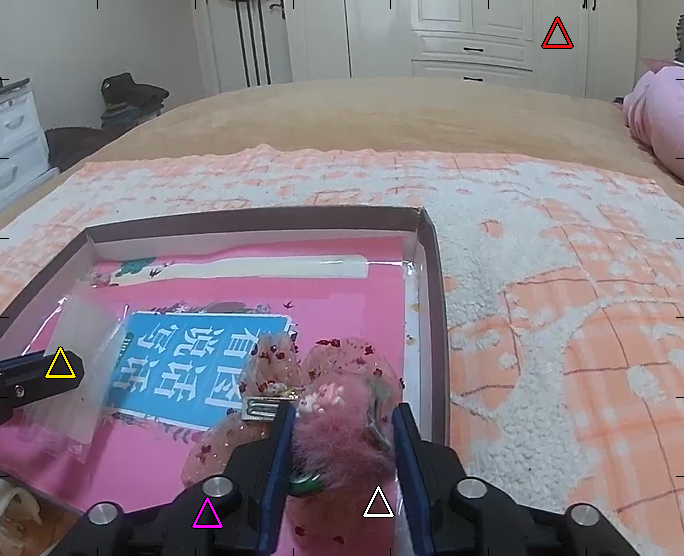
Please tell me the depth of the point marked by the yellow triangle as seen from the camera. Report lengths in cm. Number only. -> 13.9
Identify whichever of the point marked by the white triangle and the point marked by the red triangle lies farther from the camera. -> point marked by the red triangle
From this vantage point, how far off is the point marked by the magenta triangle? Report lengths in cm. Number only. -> 6.2
